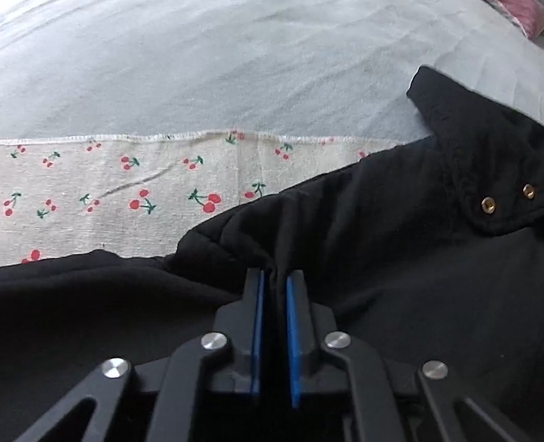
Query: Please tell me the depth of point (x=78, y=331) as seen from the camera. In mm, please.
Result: The estimated depth of point (x=78, y=331) from the camera is 109 mm.
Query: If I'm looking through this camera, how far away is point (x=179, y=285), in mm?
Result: Along the camera's viewing axis, point (x=179, y=285) is 118 mm out.
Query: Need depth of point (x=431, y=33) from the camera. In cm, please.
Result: Point (x=431, y=33) is at a depth of 35.9 cm.
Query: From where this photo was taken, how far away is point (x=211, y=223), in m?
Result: The estimated depth of point (x=211, y=223) from the camera is 0.126 m.
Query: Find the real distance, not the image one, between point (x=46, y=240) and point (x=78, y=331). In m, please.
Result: Measured point to point, point (x=46, y=240) and point (x=78, y=331) are 0.052 m apart.
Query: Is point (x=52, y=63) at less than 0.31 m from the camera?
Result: Yes.
